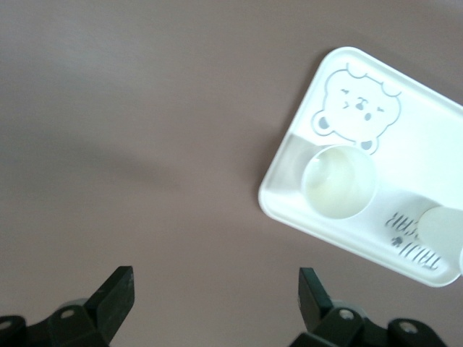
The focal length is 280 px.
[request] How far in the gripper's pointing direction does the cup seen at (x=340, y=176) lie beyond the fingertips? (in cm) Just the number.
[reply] 19.1
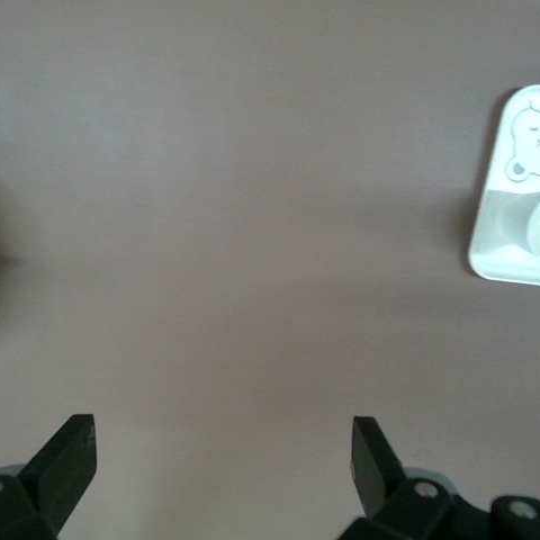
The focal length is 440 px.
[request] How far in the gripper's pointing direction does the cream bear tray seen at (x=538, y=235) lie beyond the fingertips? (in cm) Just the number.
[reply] 28.5
